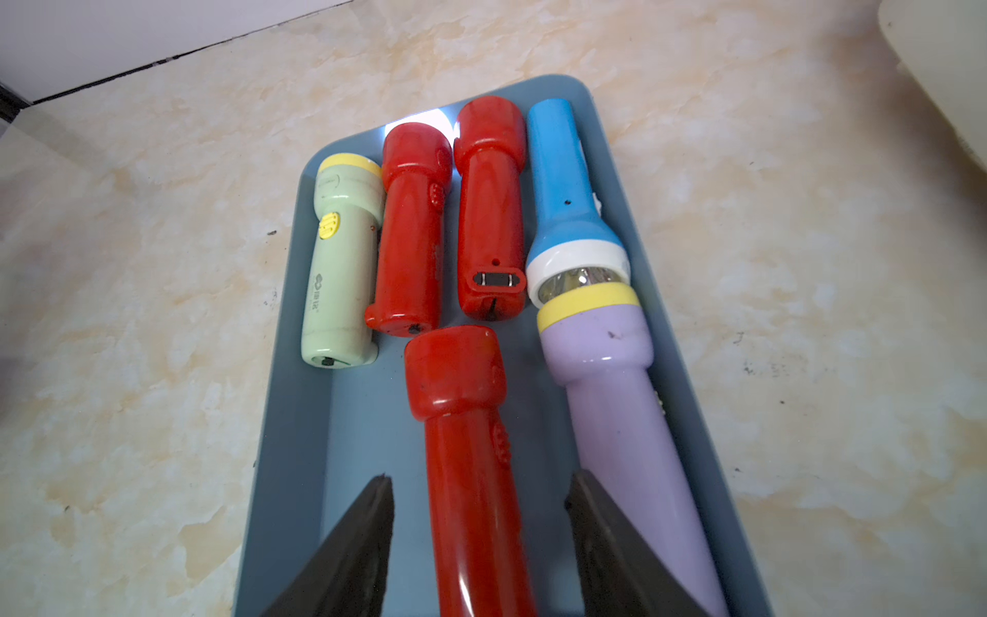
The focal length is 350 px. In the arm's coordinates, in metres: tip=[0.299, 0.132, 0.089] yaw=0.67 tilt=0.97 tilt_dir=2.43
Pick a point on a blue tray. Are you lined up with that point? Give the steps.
Blue tray: at (298, 427)
Spot straight below the gripper: (518, 493)
Error right in the picture ≈ -0.115 m
Error up in the picture ≈ 0.027 m
Picture right, in the arm's axes = (cos(yaw), sin(yaw)) = (cos(0.67), sin(0.67)) = (0.784, 0.621)
Picture up, in the arm's axes = (-sin(yaw), cos(yaw)) = (-0.621, 0.784)
Move = error right × picture right + error up × picture up = -0.115 × (0.784, 0.621) + 0.027 × (-0.621, 0.784) = (-0.107, -0.050) m
Target = tip + move = (0.299, 0.132) + (-0.107, -0.050) = (0.192, 0.082) m
Length of the move = √((-0.107)² + (-0.050)²) = 0.118 m
Lined up (within 0.02 m)? 0.118 ≥ 0.02, so no
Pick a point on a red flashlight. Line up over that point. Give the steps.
Red flashlight: at (454, 374)
Spot straight below the gripper: (518, 493)
Error right in the picture ≈ -0.023 m
Error up in the picture ≈ 0.042 m
Picture right, in the arm's axes = (cos(yaw), sin(yaw)) = (cos(0.67), sin(0.67)) = (0.784, 0.621)
Picture up, in the arm's axes = (-sin(yaw), cos(yaw)) = (-0.621, 0.784)
Move = error right × picture right + error up × picture up = -0.023 × (0.784, 0.621) + 0.042 × (-0.621, 0.784) = (-0.044, 0.019) m
Target = tip + move = (0.299, 0.132) + (-0.044, 0.019) = (0.255, 0.151) m
Length of the move = √((-0.044)² + 0.019²) = 0.048 m
Lined up before moving (within 0.02 m)? 0.048 ≥ 0.02, so no
